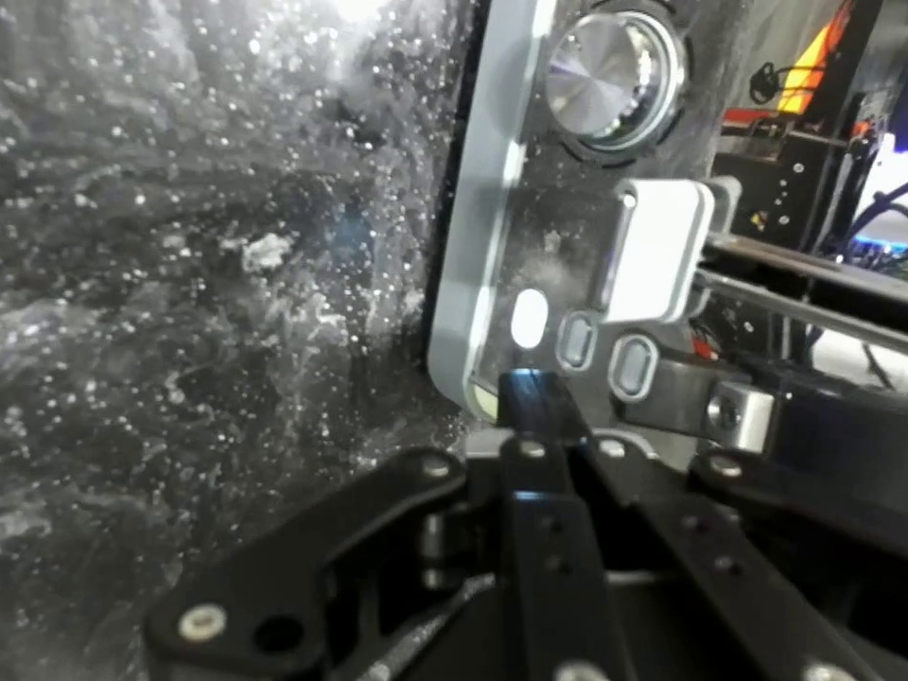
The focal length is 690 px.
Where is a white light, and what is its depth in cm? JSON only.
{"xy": [530, 315], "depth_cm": 19.3}
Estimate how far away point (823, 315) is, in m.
0.139
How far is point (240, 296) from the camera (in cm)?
18.6
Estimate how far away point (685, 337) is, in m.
0.163
